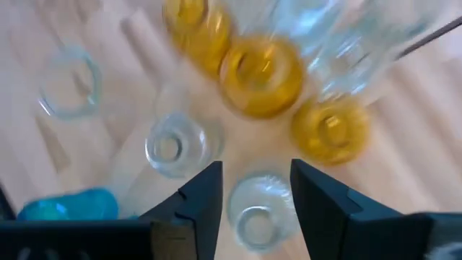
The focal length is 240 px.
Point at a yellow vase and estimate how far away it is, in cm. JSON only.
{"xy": [329, 129], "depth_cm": 16.4}
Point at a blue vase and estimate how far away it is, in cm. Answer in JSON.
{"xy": [90, 205], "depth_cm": 25.9}
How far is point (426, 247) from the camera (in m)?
0.038
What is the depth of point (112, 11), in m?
0.343
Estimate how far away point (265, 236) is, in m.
0.271
